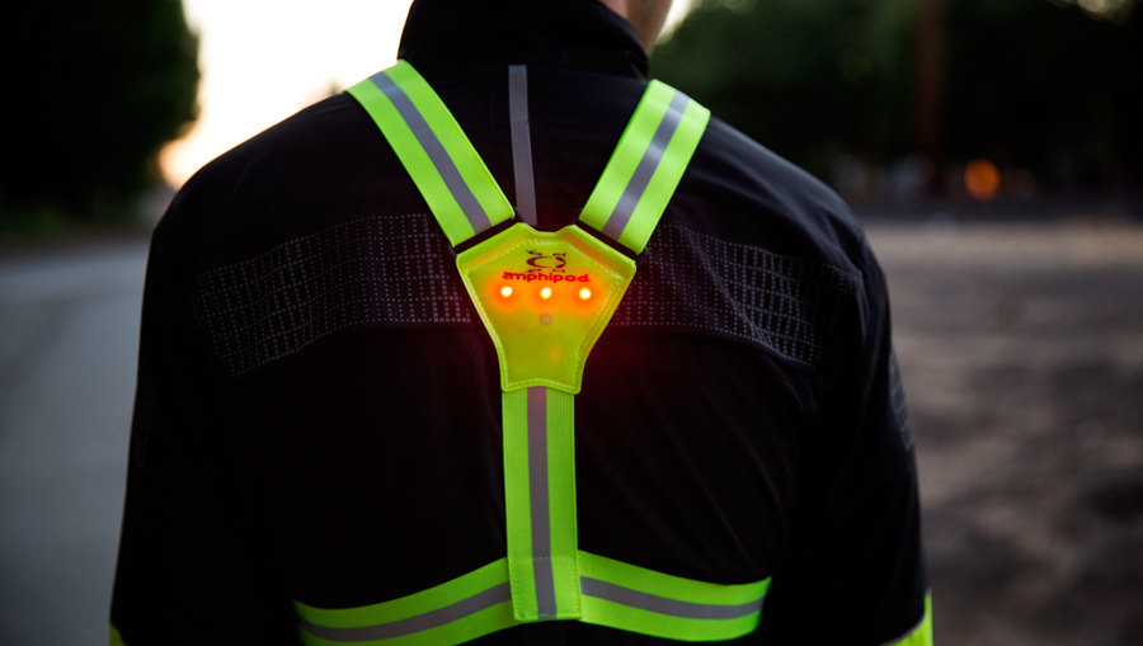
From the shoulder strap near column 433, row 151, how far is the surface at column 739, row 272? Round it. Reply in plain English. Roughly 21 cm.
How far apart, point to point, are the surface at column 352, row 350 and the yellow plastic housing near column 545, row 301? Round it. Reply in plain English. It's about 13 cm.
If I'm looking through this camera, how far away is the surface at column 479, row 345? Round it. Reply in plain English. Somewhere near 78 cm.
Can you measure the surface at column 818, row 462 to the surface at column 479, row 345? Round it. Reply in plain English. About 27 cm.
